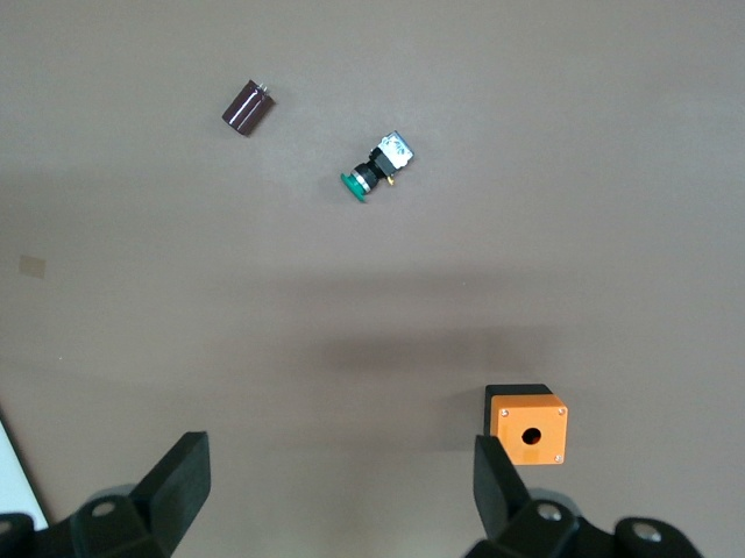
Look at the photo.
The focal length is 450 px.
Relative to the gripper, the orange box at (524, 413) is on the right.
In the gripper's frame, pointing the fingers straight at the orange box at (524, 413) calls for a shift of 0.180 m to the right and 0.126 m down.
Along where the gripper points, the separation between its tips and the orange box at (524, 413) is 0.322 m.
